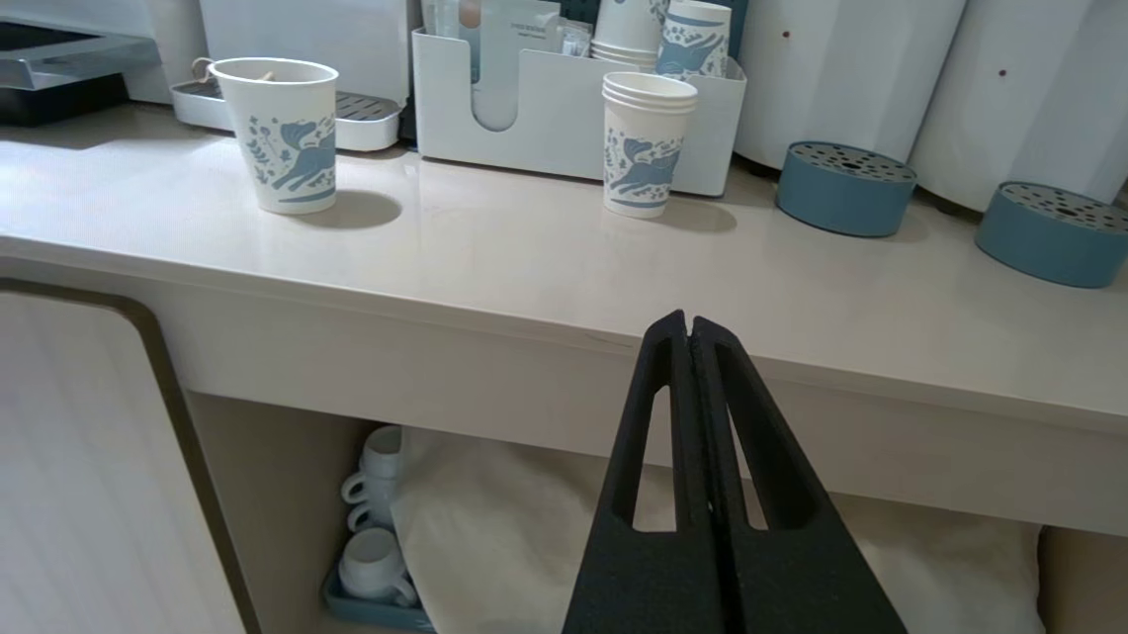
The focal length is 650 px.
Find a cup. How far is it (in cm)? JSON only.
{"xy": [279, 90], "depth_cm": 39.7}
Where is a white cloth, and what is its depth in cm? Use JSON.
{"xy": [498, 498], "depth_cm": 67.5}
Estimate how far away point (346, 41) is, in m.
0.597
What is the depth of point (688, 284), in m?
0.445
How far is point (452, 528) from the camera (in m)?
0.668
